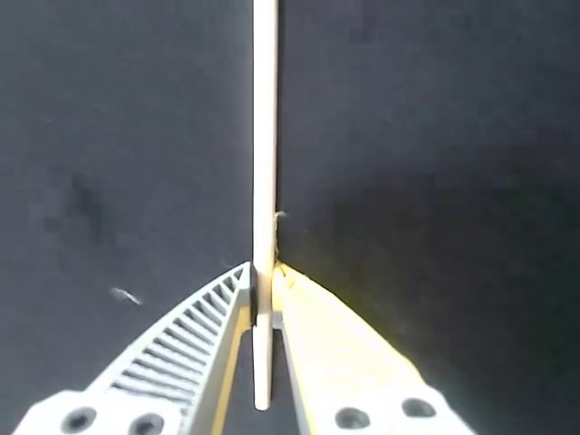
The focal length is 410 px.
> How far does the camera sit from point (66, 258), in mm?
It's 174mm away.
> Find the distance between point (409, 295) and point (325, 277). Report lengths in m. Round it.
~0.03m
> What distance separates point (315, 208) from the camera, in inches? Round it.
About 6in.
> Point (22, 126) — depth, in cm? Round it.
Point (22, 126) sits about 16cm away.
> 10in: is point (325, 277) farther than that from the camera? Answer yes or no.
no
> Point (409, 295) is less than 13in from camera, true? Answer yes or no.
yes
